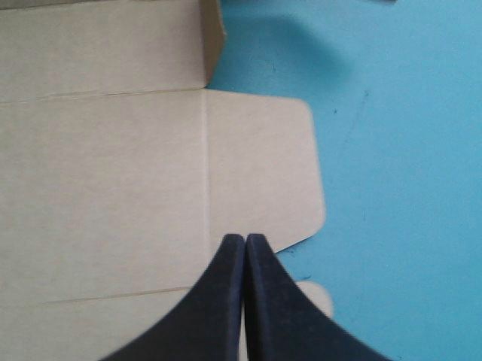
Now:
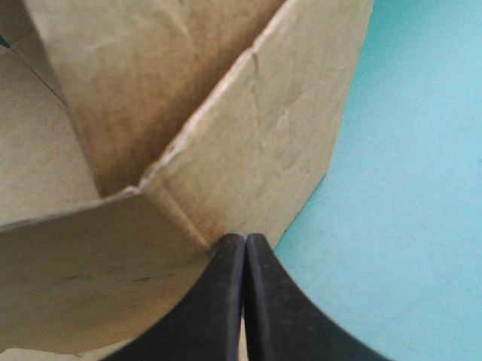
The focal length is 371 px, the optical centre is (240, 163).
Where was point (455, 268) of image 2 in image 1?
[369, 36]
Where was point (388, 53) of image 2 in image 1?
out of view
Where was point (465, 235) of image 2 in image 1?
[370, 18]
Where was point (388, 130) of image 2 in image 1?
out of view
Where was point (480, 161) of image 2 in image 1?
out of view
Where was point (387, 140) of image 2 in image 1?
out of view
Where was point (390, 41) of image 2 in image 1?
out of view
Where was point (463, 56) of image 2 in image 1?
out of view
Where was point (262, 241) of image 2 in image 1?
on the gripper
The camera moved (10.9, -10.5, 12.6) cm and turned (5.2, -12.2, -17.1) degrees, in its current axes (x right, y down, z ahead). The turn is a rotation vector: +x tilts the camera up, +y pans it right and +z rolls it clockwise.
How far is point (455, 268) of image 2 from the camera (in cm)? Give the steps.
Match in image 1: (369, 36)
Lens distortion: small
With the camera's turn undone = (369, 36) rotated by (-5.2, 12.2, 17.1) degrees = (492, 119)
Shift in y = 119 - 268 = -149 px
Pixels from centre = 119 - 163 = -44 px
Depth = (focal length * move down - pixels from centre * move ahead) / shift = (371 * (-10.5) - (-44) * 12.6) / (-149) = (-3895.5 - (-554.4)) / (-149) = -3341.1 / (-149) = 22.4 cm
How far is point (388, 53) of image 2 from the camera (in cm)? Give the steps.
Match in image 1: out of view, so can't triangulate
Depth ~ 30.7 cm
